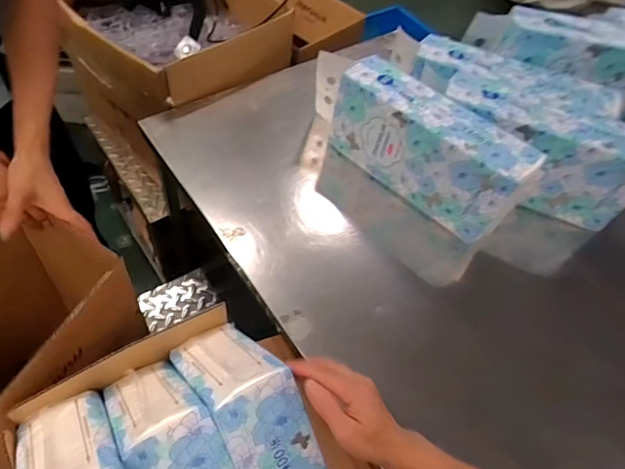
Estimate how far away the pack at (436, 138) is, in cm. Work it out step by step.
Edges: (338, 88), (527, 198)
Actual size: about 38.6 cm
Size in the image = sqrt((527 - 338)^2 + (198 - 88)^2) = 219 px
Focal length: about 450 px
Depth = focal length * actual size / size in the image = 450 * 38.6 / 219 = 79.3 cm
